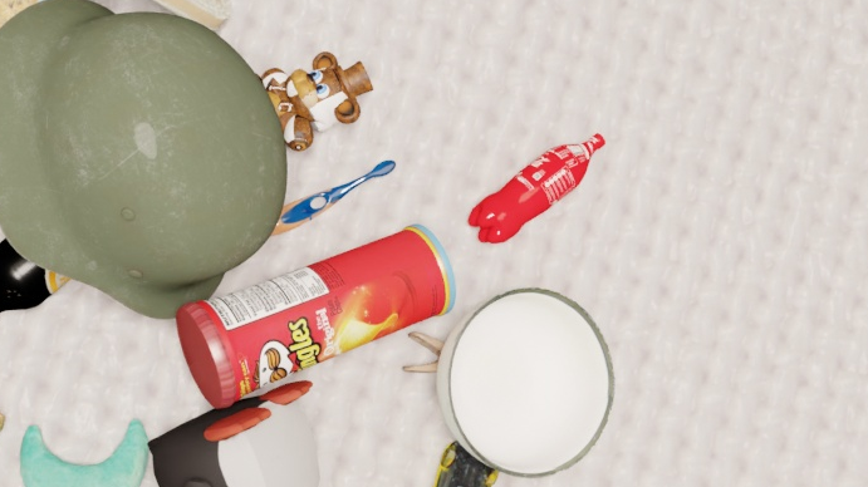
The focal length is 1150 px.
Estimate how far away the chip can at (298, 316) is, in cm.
92.8
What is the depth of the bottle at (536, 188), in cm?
100.4
